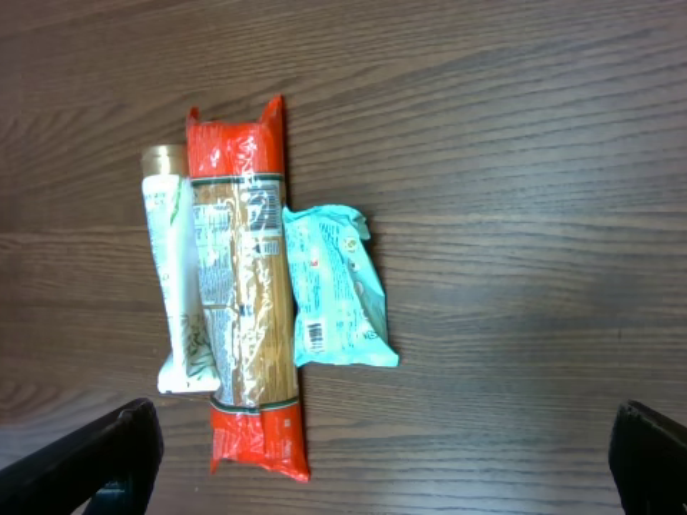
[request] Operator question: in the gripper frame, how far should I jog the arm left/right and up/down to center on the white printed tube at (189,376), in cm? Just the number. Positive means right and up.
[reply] -15.8, -17.3
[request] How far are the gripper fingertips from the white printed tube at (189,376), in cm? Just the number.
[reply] 32.5
